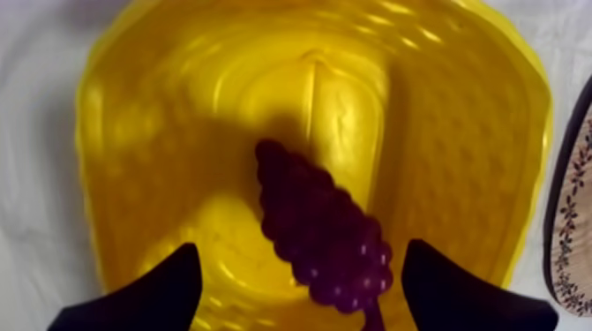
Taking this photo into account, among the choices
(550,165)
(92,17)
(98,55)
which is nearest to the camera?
(98,55)

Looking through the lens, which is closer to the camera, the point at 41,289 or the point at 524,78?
the point at 524,78

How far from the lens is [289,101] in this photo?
20.4 cm

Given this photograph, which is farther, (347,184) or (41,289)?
(41,289)

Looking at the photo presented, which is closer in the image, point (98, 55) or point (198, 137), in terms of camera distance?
point (98, 55)

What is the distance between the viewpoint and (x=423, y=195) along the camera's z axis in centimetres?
19.6

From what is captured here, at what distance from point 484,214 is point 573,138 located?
16.3cm

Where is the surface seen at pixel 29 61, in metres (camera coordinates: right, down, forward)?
(-0.204, -0.081, 0.194)

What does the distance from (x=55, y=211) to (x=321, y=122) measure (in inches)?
8.99

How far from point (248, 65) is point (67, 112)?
14.2 centimetres

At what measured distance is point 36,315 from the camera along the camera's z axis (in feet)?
0.894

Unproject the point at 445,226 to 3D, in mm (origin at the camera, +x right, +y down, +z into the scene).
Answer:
(86, 35, 182)

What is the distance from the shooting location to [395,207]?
214 millimetres

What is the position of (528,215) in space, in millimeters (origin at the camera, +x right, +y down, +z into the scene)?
(107, 23, 129)

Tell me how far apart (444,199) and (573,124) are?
164 mm

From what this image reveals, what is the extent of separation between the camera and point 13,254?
247mm

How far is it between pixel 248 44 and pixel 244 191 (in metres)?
0.092

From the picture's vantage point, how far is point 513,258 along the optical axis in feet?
0.451

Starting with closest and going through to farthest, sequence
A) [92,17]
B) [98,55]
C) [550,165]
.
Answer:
[98,55] → [92,17] → [550,165]

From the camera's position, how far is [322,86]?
7.93 inches

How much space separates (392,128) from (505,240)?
3.88 inches

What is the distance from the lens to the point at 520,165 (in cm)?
13.1

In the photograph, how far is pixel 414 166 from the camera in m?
0.200
